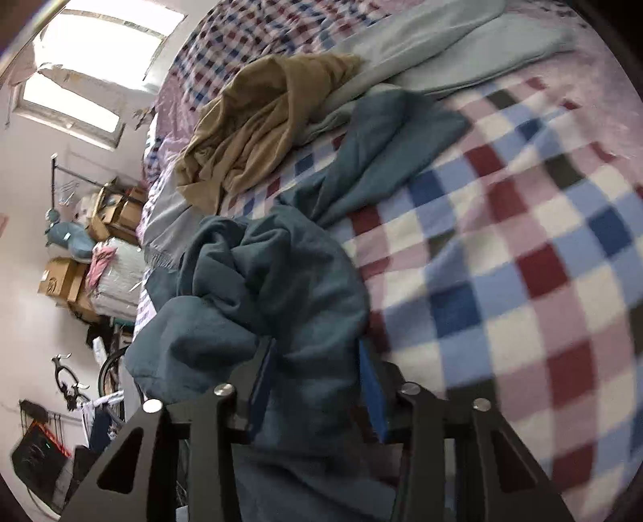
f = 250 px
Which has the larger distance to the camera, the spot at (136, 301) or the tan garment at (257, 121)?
Looks like the spot at (136, 301).
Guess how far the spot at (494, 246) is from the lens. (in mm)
102mm.
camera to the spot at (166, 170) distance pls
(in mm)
Maybe 628mm.
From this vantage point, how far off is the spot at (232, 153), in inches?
Around 11.4in.
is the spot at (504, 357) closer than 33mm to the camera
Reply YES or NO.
NO
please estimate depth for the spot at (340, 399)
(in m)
Looks like 0.119m.
